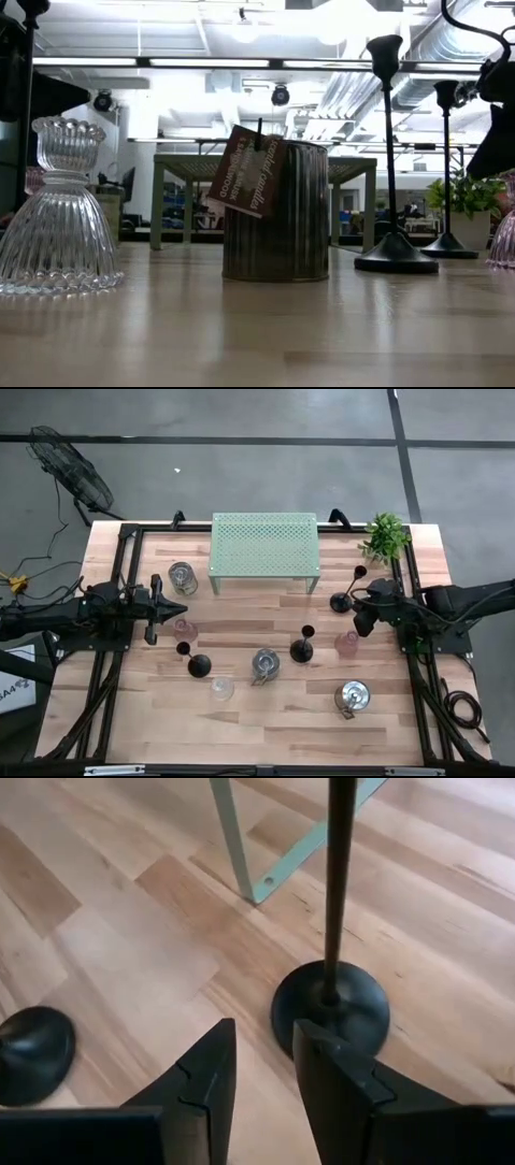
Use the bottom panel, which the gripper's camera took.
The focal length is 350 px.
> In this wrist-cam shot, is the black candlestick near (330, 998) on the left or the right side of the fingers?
That's right.
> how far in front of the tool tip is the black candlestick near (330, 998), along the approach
Approx. 7.4 cm.
